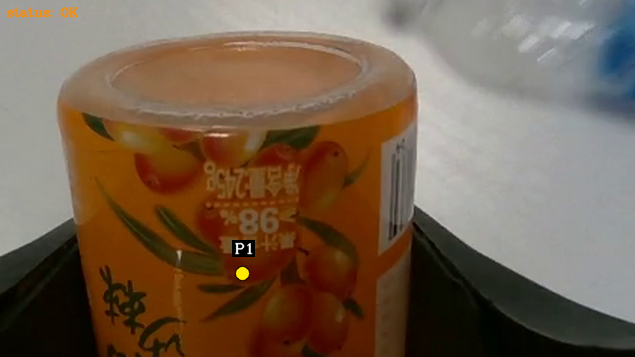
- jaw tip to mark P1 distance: 2.6 inches
